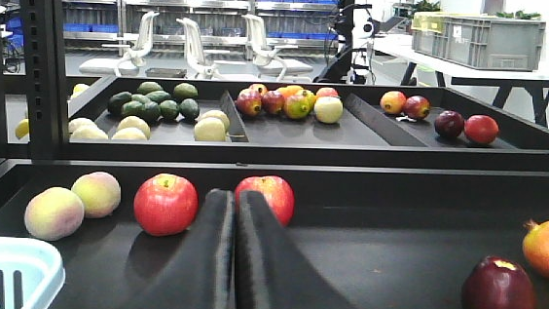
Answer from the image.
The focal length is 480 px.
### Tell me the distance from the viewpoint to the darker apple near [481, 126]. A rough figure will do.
121 centimeters or so.

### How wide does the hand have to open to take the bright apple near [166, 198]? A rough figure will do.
Probably around 10 centimeters.

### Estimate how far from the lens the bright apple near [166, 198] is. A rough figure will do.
Around 71 centimeters.

